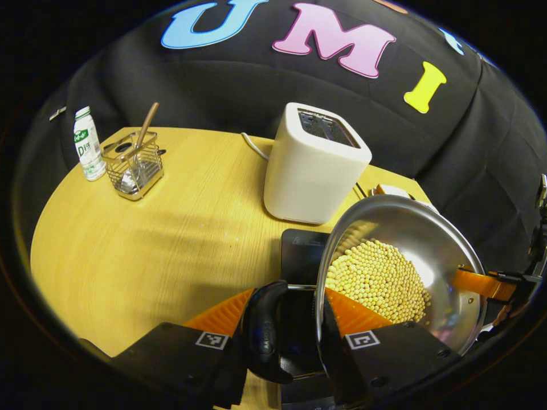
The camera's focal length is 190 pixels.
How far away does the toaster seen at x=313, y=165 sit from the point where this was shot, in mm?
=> 216 mm
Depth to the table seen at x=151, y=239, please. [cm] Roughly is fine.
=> 23 cm
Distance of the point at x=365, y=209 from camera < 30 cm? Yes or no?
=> yes
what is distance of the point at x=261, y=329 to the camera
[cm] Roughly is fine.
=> 8 cm
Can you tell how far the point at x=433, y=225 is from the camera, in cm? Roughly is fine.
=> 19 cm
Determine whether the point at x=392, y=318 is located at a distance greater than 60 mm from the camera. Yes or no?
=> yes
